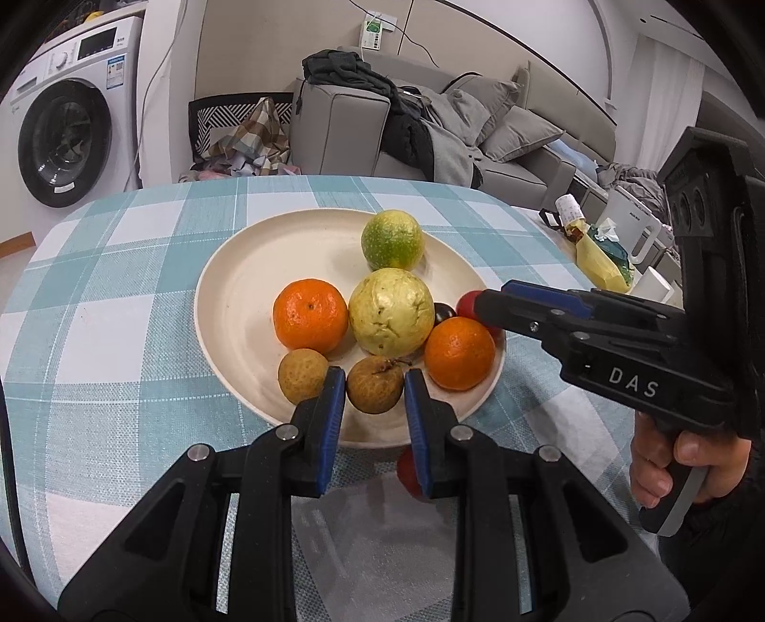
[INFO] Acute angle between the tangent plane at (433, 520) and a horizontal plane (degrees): 0 degrees
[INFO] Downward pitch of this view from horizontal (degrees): 44 degrees
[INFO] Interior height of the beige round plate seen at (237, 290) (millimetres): 23mm
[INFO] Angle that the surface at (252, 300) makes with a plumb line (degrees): 83 degrees
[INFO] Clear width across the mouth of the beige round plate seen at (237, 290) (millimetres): 185mm
